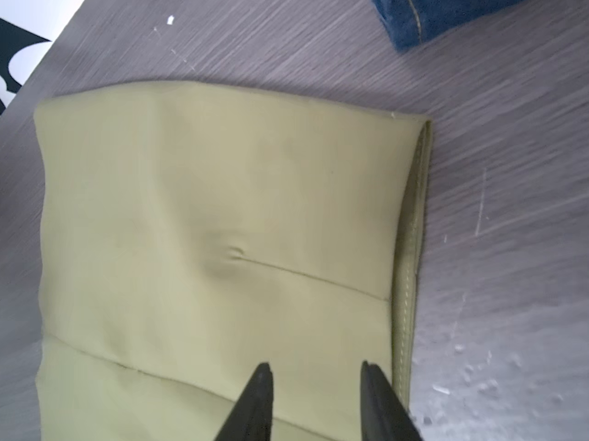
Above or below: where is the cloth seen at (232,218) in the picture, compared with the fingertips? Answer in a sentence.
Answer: In the picture, the cloth seen at (232,218) is above the fingertips.
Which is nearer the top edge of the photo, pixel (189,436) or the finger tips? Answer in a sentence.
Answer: The finger tips are nearer the top of the photo than pixel (189,436).
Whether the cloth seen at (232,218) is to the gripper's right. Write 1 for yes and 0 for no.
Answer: 0
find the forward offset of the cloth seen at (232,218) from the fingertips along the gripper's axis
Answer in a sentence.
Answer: Along where the gripper points, the separation between its tips and the cloth seen at (232,218) is 11.3 centimeters.
